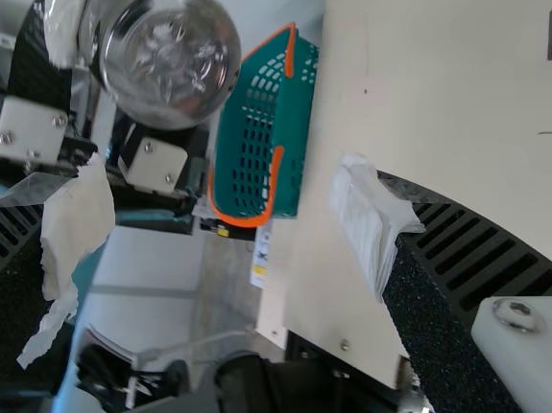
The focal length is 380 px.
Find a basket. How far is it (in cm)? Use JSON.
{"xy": [254, 182], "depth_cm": 86.6}
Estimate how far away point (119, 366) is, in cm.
163.3
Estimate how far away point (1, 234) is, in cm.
8.2
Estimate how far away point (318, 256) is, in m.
0.586
